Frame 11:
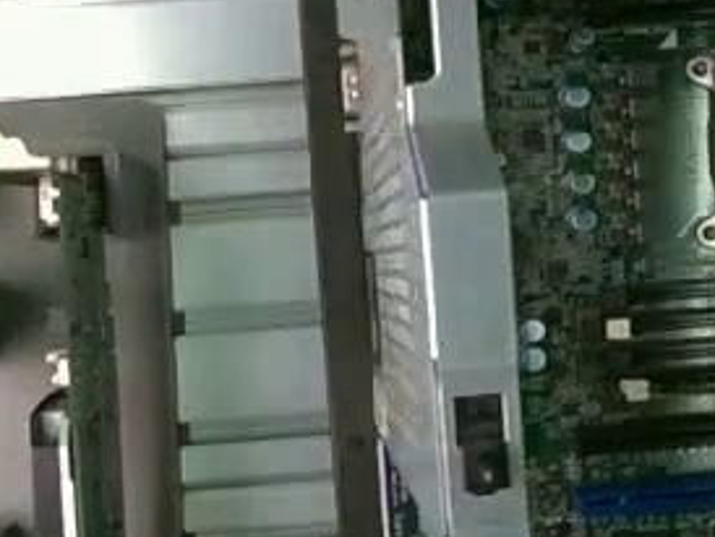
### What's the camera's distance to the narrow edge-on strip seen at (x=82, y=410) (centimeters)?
Roughly 28.8 cm from the viewpoint.

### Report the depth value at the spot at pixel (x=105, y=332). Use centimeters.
The depth is 32.4 cm.

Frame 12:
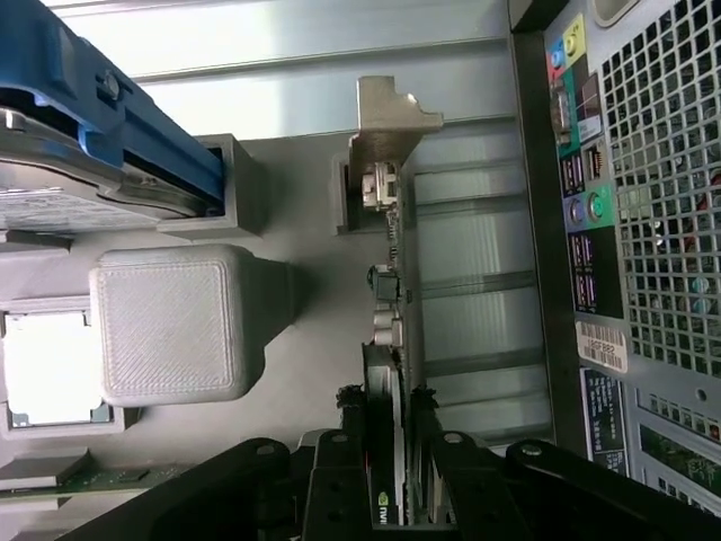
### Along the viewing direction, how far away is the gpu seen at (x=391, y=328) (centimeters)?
Somewhere near 14.7 cm.

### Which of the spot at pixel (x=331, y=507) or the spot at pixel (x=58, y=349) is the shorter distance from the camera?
Looks like the spot at pixel (x=331, y=507).

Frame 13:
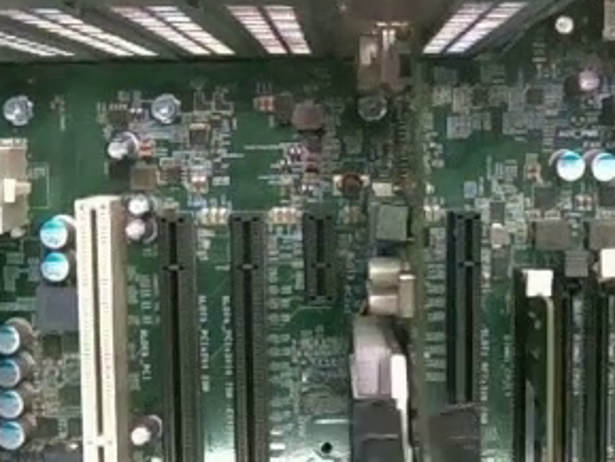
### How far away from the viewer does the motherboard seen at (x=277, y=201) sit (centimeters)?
I'd say 24.0 cm.

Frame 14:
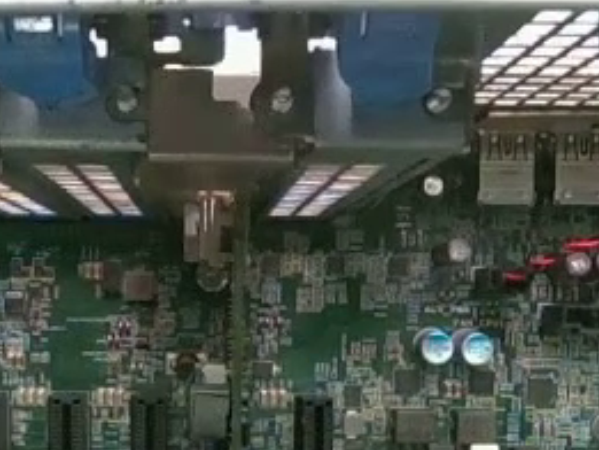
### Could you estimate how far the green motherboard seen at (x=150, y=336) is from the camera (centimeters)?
About 22.3 cm.

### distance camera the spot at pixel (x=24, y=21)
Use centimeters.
10.4 cm.

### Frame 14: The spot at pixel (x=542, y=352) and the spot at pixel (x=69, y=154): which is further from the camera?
I think the spot at pixel (x=542, y=352).

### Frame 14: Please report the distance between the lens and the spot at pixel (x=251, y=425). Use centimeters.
About 22.3 cm from the camera.

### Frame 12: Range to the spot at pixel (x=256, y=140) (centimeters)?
It's about 21.8 cm away.

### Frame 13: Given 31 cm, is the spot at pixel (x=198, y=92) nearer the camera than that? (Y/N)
Y.

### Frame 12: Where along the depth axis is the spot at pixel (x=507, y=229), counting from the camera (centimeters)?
The camera is 21.9 cm from the spot at pixel (x=507, y=229).

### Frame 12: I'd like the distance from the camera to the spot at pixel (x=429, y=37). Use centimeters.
It's 21.8 cm away.

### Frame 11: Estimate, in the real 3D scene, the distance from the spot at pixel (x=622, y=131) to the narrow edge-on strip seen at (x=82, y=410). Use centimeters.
Just about 20.1 cm.

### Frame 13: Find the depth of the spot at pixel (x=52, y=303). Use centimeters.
The spot at pixel (x=52, y=303) sits about 24.2 cm away.

